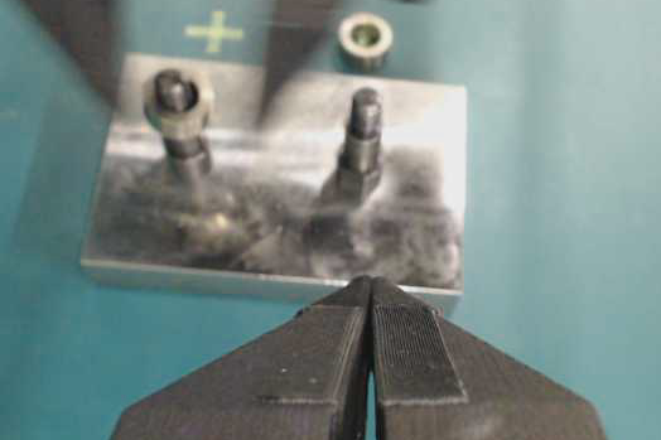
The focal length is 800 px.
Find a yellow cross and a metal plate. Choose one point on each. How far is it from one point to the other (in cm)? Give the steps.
Yellow cross: at (217, 33), depth ~ 38.7 cm
Metal plate: at (261, 226), depth ~ 32.3 cm
Offset in the image plane ~ 10.1 cm
Depth offset = 38.7 - 32.3 = 6.4 cm
Distance = sqrt(offset in the image plane**2 + depth offset**2) = sqrt(10.1**2 + 6.4**2) = 12.0 cm
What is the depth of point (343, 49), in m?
0.382
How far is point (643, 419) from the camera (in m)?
0.330
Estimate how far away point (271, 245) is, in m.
0.320
